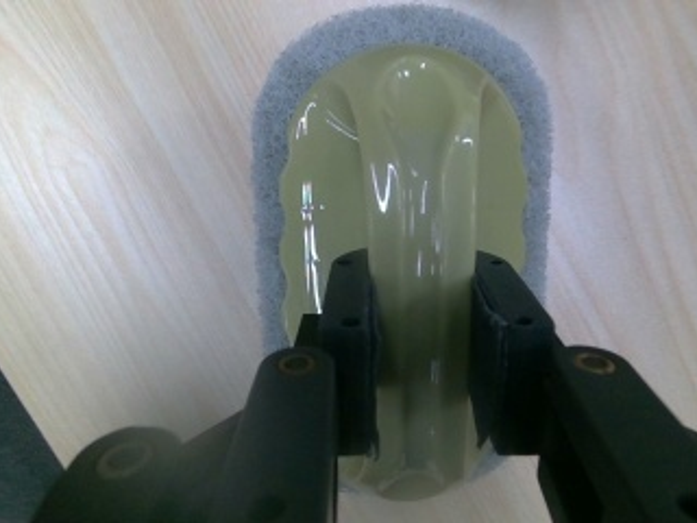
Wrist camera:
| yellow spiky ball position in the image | not found |
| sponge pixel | column 404, row 153 |
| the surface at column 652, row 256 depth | 173 mm |
